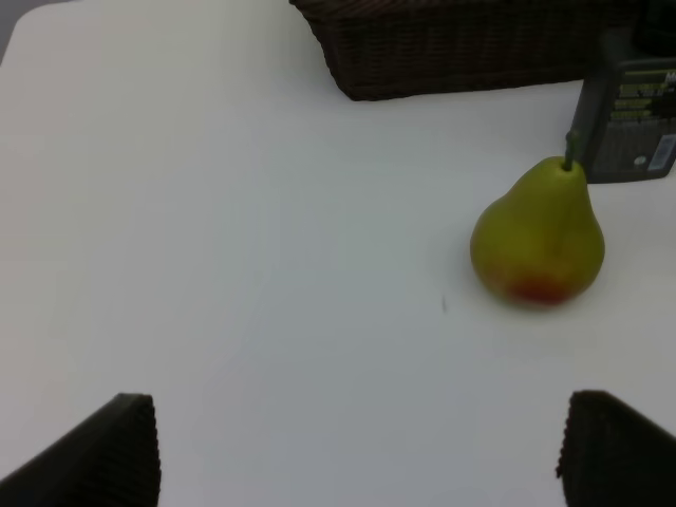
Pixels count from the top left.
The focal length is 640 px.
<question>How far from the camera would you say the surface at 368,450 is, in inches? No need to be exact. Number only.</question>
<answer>13</answer>
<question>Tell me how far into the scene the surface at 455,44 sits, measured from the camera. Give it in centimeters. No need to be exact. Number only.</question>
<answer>46</answer>
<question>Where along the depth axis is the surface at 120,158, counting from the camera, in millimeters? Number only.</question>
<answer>454</answer>
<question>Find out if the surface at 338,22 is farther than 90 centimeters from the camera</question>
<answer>nope</answer>
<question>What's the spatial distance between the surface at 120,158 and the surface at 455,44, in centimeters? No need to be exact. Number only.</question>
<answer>25</answer>
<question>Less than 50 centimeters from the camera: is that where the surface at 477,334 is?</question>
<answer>yep</answer>
